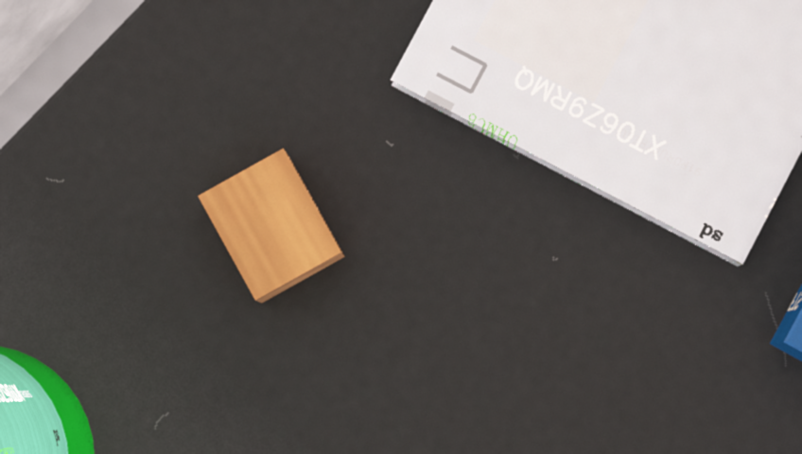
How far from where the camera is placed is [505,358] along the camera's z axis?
577 millimetres

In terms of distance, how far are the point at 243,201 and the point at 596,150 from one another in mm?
115

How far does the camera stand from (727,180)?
1.867 ft

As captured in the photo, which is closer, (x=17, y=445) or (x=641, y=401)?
(x=17, y=445)

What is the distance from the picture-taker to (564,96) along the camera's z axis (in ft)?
1.879

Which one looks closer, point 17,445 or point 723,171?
point 17,445

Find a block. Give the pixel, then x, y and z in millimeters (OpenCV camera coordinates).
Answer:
(270, 226), at (-41, 0, 563)

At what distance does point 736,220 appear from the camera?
1.863ft

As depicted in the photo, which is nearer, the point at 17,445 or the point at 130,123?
the point at 17,445

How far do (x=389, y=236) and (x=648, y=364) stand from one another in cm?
9.4

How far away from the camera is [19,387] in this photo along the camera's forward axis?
0.512 m

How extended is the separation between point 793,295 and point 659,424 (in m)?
0.061

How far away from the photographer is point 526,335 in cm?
57.8

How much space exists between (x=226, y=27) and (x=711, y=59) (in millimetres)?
160

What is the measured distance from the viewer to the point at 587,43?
57.4 cm

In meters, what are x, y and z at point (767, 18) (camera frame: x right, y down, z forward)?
(0.119, -0.068, 0.573)

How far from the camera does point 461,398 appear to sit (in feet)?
1.892

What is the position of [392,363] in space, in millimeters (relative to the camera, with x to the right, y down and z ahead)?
(-3, 45, 578)
